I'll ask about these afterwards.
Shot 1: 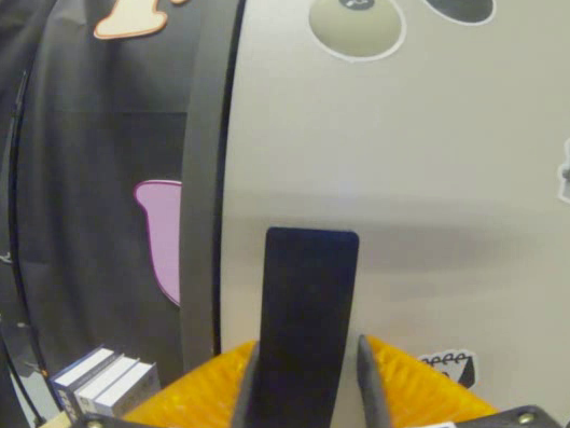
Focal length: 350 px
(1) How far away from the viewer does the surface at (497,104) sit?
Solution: 5.2 inches
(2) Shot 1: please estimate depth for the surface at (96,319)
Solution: 23.4 inches
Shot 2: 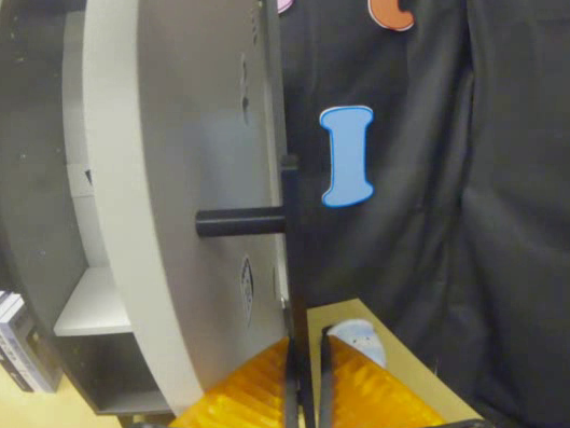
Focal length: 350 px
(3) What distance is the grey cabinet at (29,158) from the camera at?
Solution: 16.8 inches
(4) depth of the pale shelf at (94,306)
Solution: 18.7 inches
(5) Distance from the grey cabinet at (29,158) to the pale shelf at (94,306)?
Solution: 10.9 inches
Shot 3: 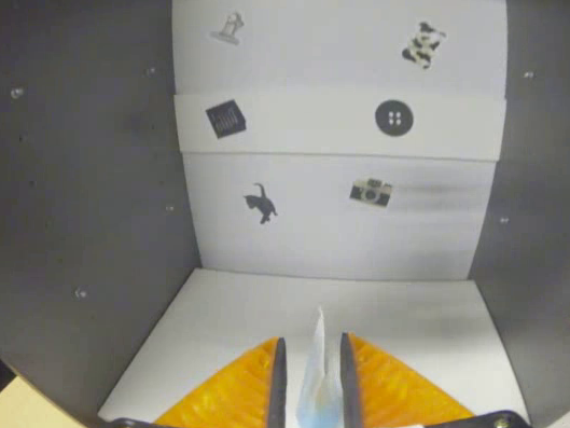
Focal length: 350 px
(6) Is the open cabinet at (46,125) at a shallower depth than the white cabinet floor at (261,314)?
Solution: Yes
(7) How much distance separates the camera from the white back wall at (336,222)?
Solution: 14.7 inches
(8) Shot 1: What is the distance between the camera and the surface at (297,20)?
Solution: 5.1 inches
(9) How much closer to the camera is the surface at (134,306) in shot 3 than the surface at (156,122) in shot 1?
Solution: 10.4 inches
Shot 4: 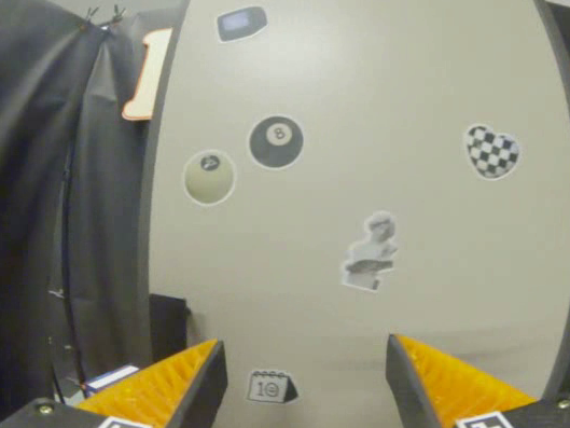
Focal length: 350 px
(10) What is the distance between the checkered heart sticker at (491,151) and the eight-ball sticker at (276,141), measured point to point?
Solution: 5.3 inches
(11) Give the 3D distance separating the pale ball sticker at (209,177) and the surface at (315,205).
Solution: 2.8 inches
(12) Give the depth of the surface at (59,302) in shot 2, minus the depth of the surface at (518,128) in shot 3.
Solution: 7.8 inches
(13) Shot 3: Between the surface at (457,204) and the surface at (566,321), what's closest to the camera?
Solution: The surface at (566,321)
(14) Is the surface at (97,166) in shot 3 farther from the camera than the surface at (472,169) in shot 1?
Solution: Yes
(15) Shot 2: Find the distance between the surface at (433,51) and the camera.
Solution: 35.0 inches
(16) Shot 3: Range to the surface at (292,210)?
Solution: 14.8 inches
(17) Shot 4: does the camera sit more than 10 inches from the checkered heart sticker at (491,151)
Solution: No
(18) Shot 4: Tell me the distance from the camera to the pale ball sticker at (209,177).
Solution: 8.8 inches
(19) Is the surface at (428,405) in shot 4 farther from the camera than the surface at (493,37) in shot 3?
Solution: No
